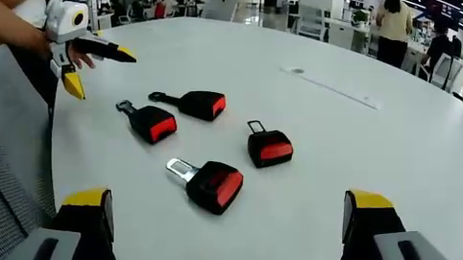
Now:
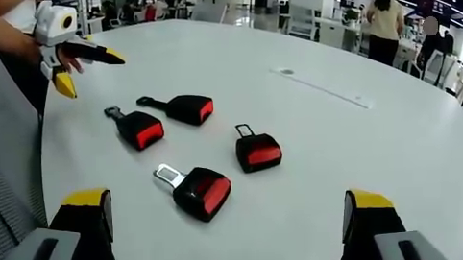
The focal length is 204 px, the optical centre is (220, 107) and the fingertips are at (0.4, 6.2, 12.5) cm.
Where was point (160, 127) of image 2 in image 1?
[173, 121]
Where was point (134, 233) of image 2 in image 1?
[142, 227]
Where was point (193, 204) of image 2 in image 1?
[206, 197]
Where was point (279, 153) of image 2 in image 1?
[290, 149]
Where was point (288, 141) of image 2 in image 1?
[299, 138]
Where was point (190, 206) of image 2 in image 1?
[203, 200]
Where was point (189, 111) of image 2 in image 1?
[202, 107]
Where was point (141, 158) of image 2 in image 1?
[154, 152]
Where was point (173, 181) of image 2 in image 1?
[185, 175]
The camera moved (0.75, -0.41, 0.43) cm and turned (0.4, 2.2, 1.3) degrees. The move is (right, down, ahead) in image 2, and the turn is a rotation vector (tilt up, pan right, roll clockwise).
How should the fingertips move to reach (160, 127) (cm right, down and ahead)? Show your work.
Match in image 1: (173, 121)
Lens distortion: small
Corrected for the turn = (173, 121) rotated by (-0.4, -2.2, -1.3) degrees = (165, 124)
Shift in x = 165 − 160 = 5 px, too small to triangulate
Depth ≈ 29.5 cm
Right of the camera ≈ -8.9 cm
Down from the camera ≈ 2.9 cm
Offset = (right, down, depth) − fingertips = (-8.9, 2.9, 29.5) − (0.4, 6.2, 12.5) = (-9.3, -3.3, 17.0) cm
Between the fingers? no
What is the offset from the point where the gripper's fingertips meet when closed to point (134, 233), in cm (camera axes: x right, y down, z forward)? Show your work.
Match in image 1: (142, 227)
Lens distortion: too large to triangulate
Depth ≈ 16.7 cm
Right of the camera ≈ -8.9 cm
Down from the camera ≈ 13.0 cm
Offset = (right, down, depth) − fingertips = (-8.9, 13.0, 16.7) − (0.4, 6.2, 12.5) = (-9.3, 6.8, 4.2) cm
Between the fingers? no
